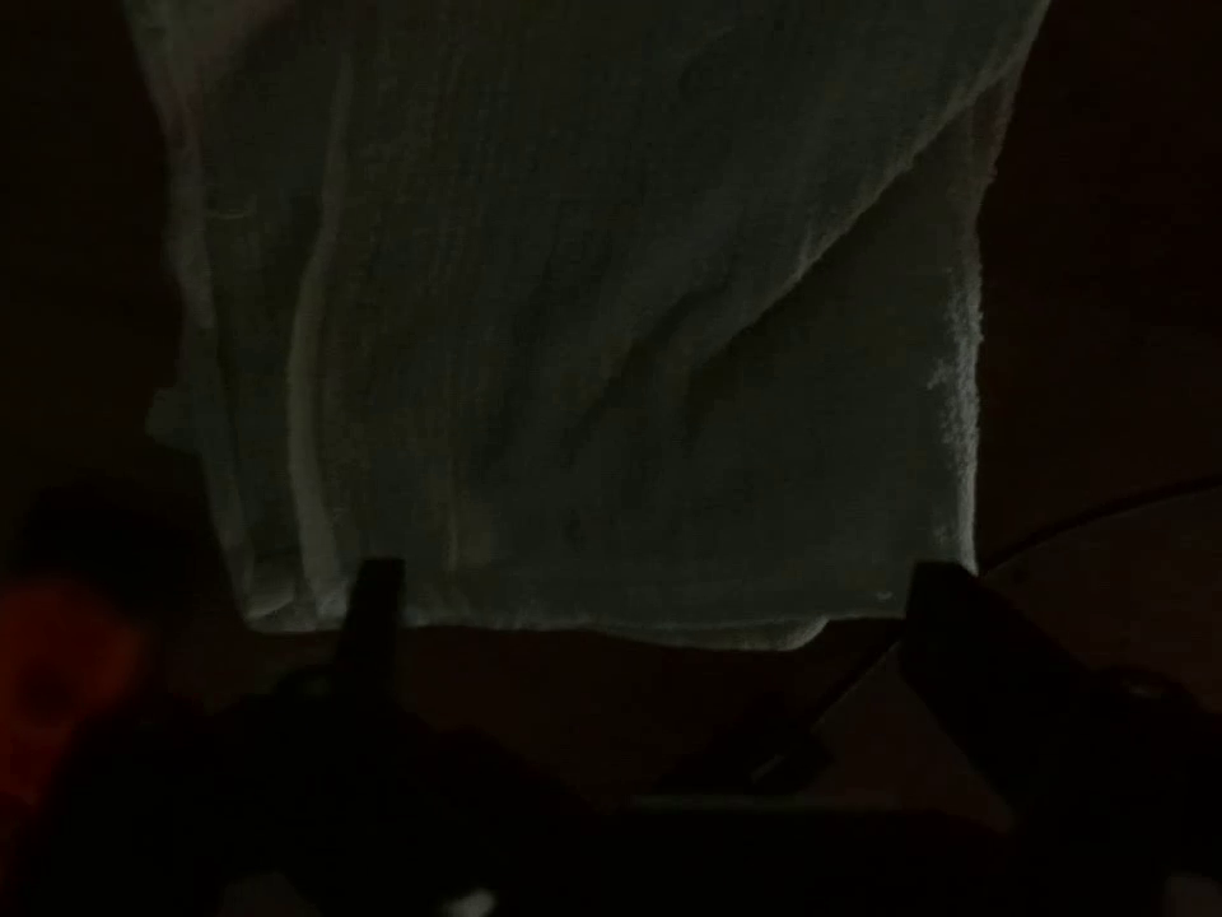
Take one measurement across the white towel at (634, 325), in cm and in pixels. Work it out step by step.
Real size ≈ 20.4 cm
Endpoints: (183, 325), (979, 325)
Size in pixels = 979 − 183 = 796 px
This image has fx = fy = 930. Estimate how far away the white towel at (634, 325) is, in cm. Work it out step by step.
Depth = focal length × real size / size in pixels = 930 × 20.4 / 796 = 23.8 cm
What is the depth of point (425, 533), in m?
0.25
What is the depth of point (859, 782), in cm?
29.9
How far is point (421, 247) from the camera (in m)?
0.23
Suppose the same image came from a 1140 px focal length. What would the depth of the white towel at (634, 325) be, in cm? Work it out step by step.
Depth = focal length × real size / size in pixels = 1140 × 20.4 / 796 = 29.2 cm
